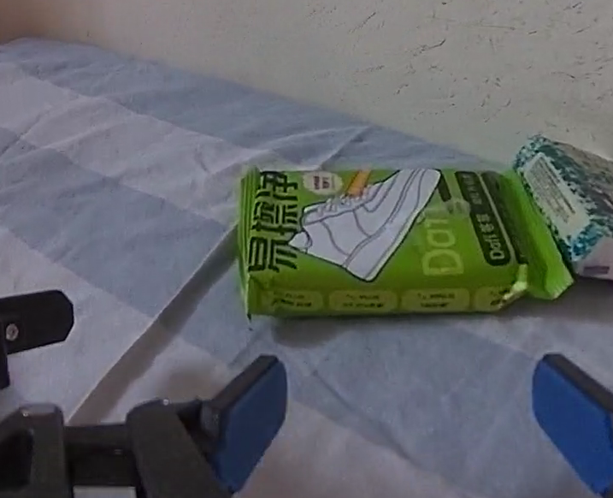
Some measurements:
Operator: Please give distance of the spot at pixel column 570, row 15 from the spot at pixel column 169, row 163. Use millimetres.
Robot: About 196 mm.
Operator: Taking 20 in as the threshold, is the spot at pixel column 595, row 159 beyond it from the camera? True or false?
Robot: False.
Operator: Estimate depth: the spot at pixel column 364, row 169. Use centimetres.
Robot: About 28.7 cm.
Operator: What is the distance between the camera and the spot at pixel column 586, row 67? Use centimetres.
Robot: About 26.6 cm.
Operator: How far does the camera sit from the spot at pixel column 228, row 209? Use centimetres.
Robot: About 26.9 cm.
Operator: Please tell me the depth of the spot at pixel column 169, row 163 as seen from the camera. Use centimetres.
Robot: About 29.8 cm.
